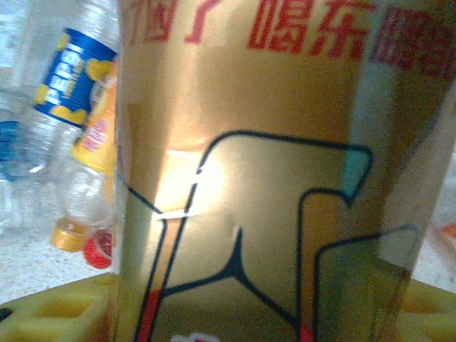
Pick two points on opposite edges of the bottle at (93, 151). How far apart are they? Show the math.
True size: about 13.6 cm
Edge pixels: (79, 250), (102, 92)
Size in pixels = sqrt((102 - 79)^2 + (250 - 92)^2) = 160 px
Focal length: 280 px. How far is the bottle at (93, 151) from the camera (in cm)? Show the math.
Depth = focal length * true size / size in pixels = 280 * 13.6 / 160 = 23.8 cm
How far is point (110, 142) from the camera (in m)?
0.215
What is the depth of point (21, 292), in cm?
30.0
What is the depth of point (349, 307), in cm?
5.5
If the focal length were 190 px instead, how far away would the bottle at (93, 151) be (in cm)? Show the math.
Depth = focal length * true size / size in pixels = 190 * 13.6 / 160 = 16.1 cm
